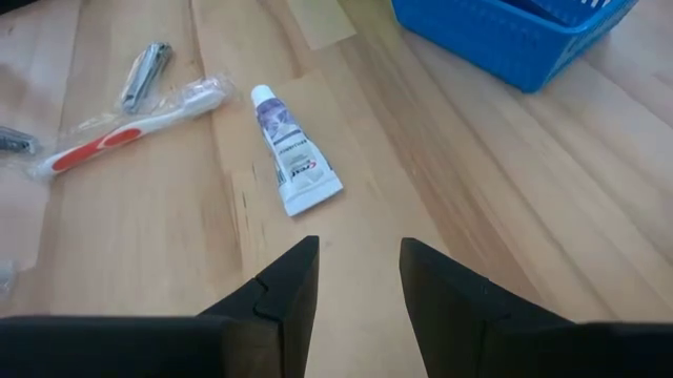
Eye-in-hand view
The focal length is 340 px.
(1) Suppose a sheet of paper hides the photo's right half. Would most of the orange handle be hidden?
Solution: no
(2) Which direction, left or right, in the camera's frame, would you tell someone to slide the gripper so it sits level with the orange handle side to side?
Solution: left
